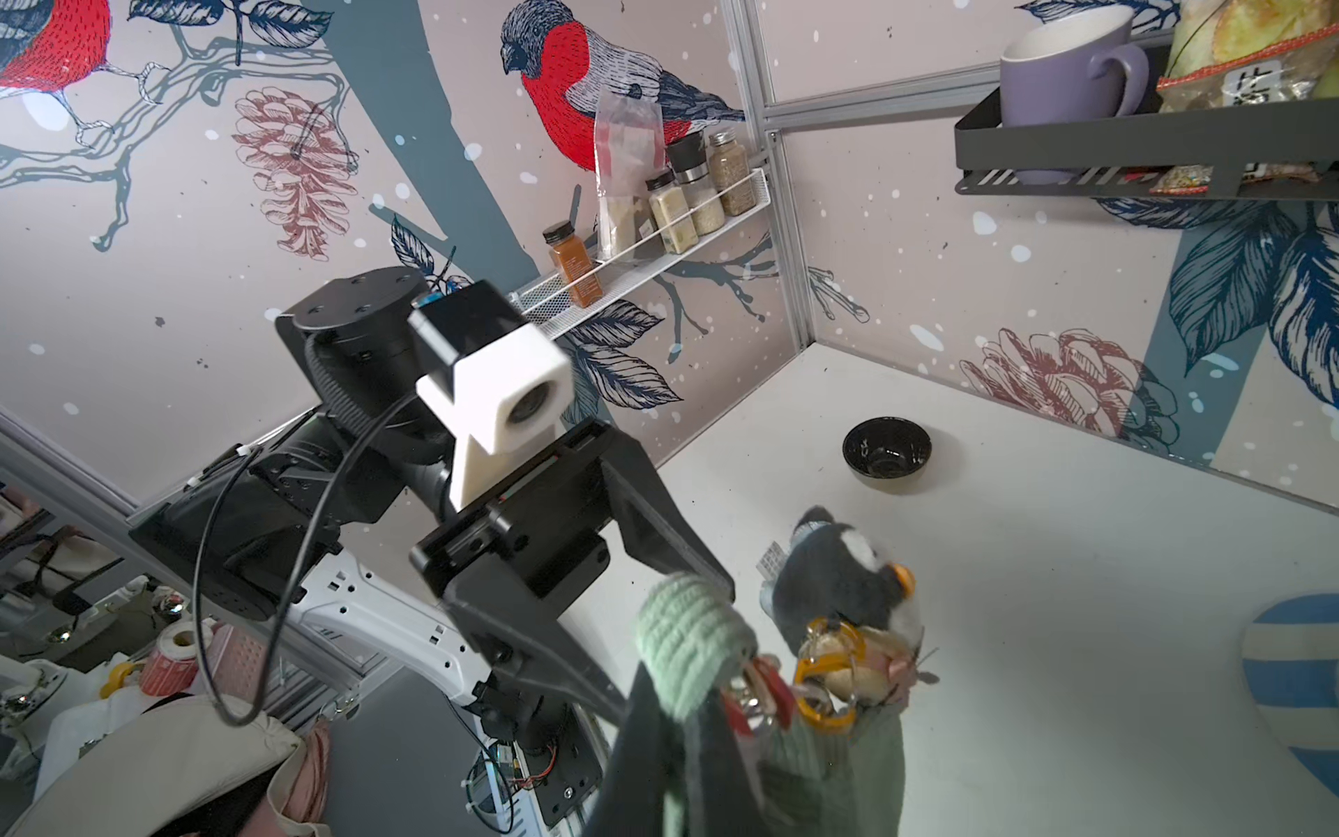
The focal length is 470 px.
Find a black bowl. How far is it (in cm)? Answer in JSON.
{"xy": [886, 446], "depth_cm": 69.3}
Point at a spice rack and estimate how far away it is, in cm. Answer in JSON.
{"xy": [555, 309], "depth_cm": 69.2}
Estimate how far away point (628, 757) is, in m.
0.069
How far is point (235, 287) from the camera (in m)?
0.549
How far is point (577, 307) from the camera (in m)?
0.693
